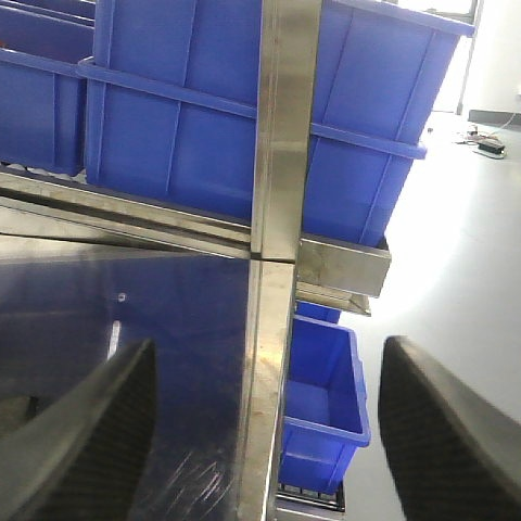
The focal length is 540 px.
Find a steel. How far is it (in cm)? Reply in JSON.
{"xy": [289, 21], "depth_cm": 59.1}
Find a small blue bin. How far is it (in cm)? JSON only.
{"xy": [320, 458], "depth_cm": 107.2}
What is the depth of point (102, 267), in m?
0.668
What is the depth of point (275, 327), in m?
0.579
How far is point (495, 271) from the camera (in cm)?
263.2
